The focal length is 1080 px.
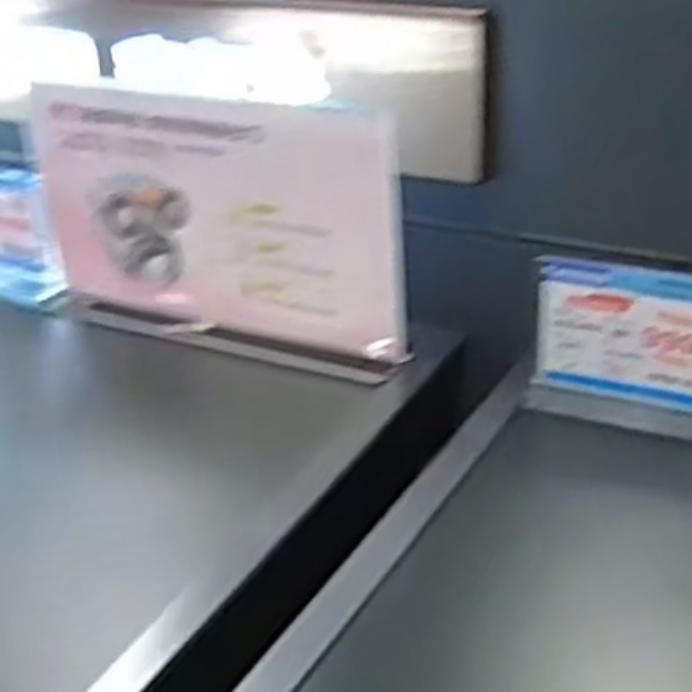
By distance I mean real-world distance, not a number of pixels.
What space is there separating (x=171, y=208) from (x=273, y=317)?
129mm

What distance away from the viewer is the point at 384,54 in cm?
93.9

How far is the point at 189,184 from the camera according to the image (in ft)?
2.959

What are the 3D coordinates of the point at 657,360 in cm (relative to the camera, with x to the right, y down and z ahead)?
(22.3, 1.0, 76.2)

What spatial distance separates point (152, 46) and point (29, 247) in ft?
0.750

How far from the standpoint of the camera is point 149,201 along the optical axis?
93.9 cm

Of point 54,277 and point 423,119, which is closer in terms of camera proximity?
point 423,119

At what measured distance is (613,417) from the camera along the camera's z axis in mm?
816

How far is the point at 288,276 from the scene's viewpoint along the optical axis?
88.6 centimetres

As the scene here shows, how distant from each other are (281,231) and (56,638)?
2.472ft

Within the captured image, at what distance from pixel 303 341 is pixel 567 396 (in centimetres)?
22.9

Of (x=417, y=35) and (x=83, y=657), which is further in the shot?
(x=83, y=657)

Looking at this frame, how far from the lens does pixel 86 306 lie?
1020 mm

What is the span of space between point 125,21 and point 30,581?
707mm

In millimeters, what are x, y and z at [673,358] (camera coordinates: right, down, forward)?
(233, 9, 758)

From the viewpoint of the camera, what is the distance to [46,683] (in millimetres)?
1364

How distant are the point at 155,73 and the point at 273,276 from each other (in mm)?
284

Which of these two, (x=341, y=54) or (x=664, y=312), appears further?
(x=341, y=54)

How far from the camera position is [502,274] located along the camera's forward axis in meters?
0.992

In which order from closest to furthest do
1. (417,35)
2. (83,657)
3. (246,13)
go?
1. (417,35)
2. (246,13)
3. (83,657)

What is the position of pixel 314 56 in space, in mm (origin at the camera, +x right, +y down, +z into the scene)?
(-29, -264, 975)

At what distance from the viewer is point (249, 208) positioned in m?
0.881

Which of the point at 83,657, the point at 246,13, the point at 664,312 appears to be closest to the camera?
the point at 664,312
